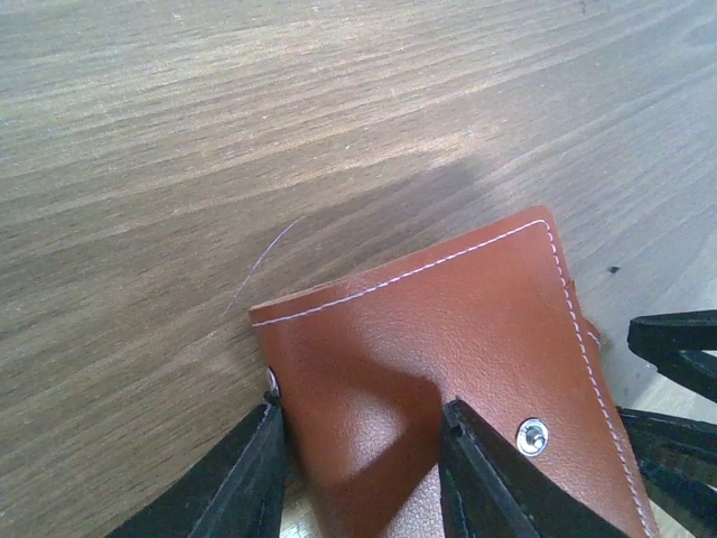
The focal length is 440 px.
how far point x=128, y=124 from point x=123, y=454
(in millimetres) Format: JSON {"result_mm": 66}
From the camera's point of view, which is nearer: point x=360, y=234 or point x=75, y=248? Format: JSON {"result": "point x=75, y=248"}
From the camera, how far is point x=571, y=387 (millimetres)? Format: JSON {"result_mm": 106}
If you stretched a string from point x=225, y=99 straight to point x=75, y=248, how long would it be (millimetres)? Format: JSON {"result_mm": 45}
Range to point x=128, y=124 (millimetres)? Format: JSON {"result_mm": 89}
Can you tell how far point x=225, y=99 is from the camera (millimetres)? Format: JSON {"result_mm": 98}
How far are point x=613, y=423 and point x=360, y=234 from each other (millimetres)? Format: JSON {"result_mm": 80}
